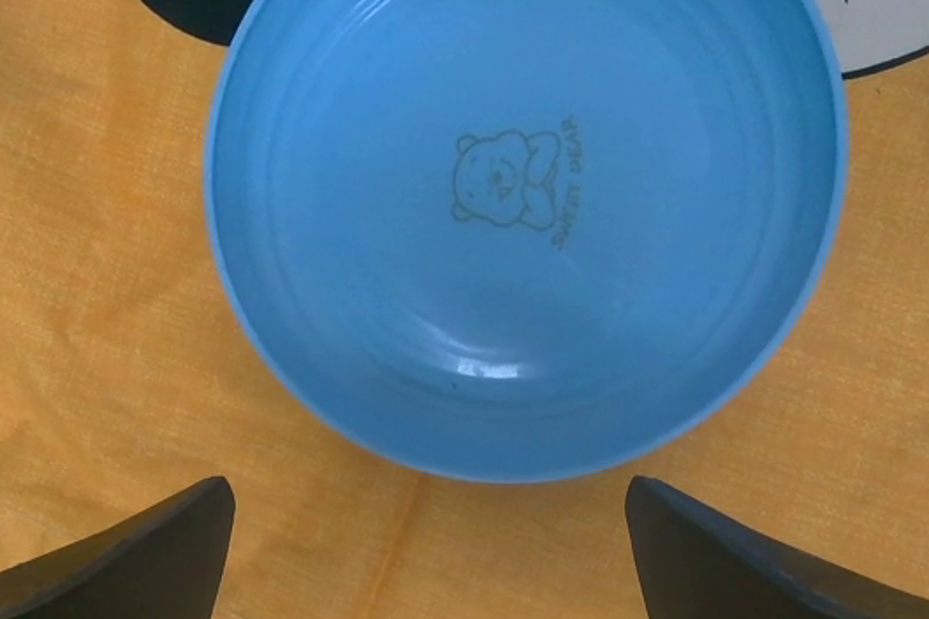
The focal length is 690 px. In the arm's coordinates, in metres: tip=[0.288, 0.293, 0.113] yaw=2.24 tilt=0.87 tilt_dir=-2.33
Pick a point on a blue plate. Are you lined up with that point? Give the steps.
Blue plate: pixel (523, 213)
Going straight down, the gripper lands at: (461, 458)
Error right in the picture ≈ 0.019 m
Error up in the picture ≈ 0.082 m
Picture right, in the arm's axes = (cos(yaw), sin(yaw)) = (cos(2.24), sin(2.24)) = (-0.620, 0.784)
Picture up, in the arm's axes = (-sin(yaw), cos(yaw)) = (-0.784, -0.620)
Move = error right * picture right + error up * picture up = 0.019 * (-0.620, 0.784) + 0.082 * (-0.784, -0.620) = (-0.076, -0.036) m
New position = tip + move = (0.288, 0.293) + (-0.076, -0.036) = (0.212, 0.257) m
Length of the move = sqrt((-0.076)^2 + (-0.036)^2) = 0.084 m
Lined up (within 0.02 m)? 0.084 >= 0.02, so no
